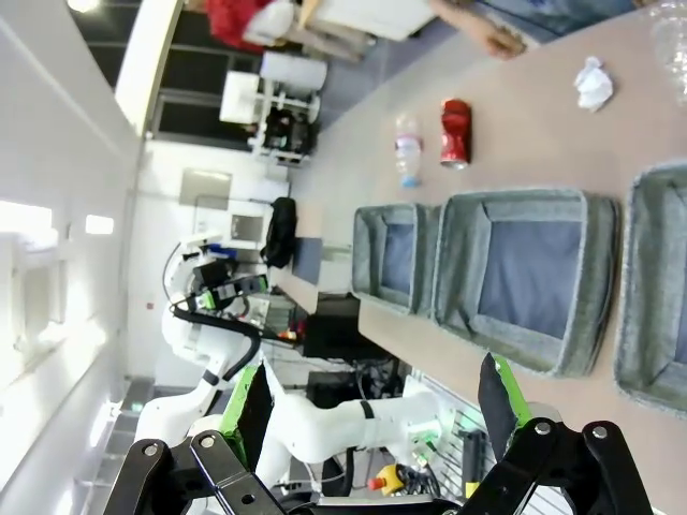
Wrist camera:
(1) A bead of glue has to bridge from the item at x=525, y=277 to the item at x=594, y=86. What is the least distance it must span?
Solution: 11.9 cm
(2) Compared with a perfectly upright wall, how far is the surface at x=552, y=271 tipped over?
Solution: 88°
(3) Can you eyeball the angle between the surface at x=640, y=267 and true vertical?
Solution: 1°
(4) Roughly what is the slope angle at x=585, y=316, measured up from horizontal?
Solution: 88°
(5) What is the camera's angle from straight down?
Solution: 69°
